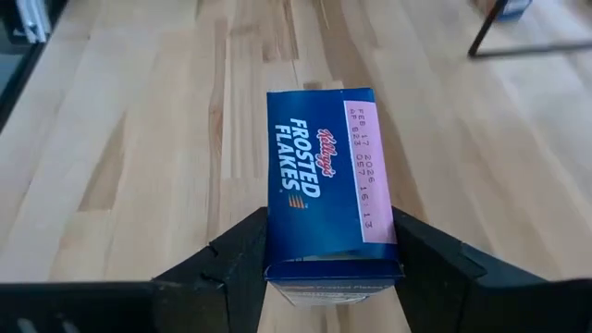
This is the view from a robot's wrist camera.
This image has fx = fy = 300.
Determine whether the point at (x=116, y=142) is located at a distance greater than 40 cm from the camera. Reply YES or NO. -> NO
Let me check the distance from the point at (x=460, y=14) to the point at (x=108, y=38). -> about 46.6 cm
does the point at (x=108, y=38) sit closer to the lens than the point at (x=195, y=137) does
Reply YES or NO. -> NO
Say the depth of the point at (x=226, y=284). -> about 5.9 cm
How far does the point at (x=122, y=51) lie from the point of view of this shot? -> about 37.1 cm
